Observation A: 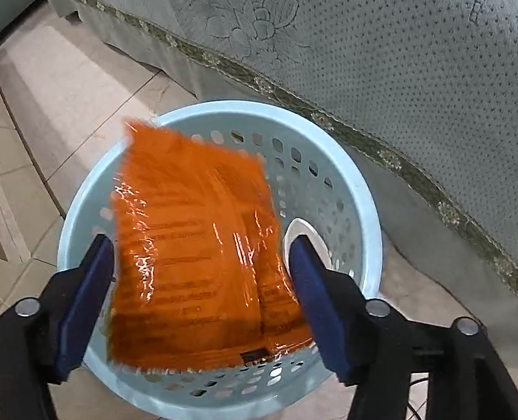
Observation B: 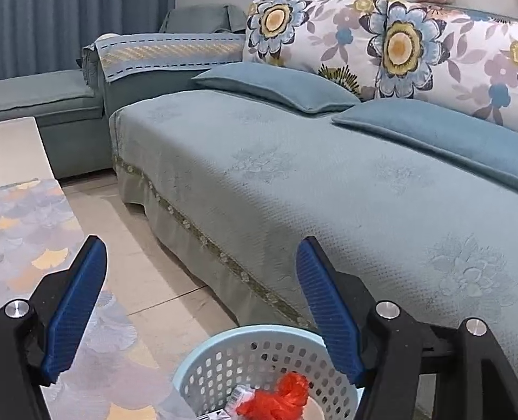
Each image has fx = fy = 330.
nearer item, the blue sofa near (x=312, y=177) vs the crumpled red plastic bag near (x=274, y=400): the crumpled red plastic bag
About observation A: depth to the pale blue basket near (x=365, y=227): 0.232 m
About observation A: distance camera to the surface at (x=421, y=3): 0.142 m
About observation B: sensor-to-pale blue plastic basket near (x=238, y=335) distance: 0.499 m
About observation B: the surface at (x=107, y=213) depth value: 1.195 m
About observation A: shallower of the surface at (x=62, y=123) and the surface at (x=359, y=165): the surface at (x=359, y=165)
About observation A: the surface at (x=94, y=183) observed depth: 0.288 m
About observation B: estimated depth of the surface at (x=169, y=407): 0.245 m
